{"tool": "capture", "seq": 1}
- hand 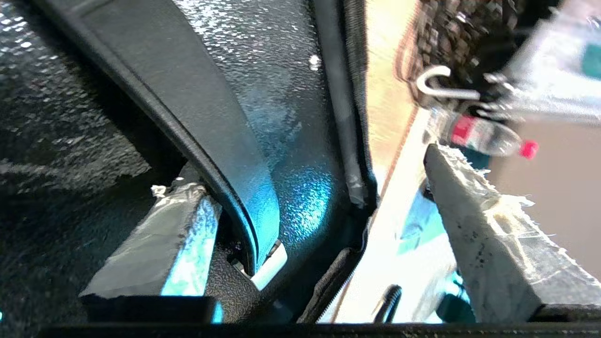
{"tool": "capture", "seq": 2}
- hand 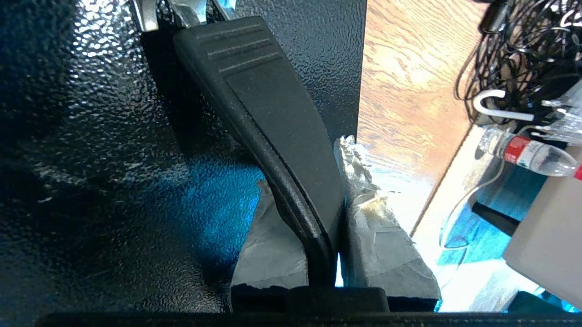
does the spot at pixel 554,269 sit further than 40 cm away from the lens Yes
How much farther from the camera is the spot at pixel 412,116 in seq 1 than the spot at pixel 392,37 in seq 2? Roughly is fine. 16 cm
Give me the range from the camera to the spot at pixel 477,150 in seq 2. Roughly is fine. Around 77 cm
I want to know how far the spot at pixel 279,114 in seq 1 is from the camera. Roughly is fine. Around 36 cm
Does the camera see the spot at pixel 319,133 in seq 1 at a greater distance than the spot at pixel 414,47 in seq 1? No
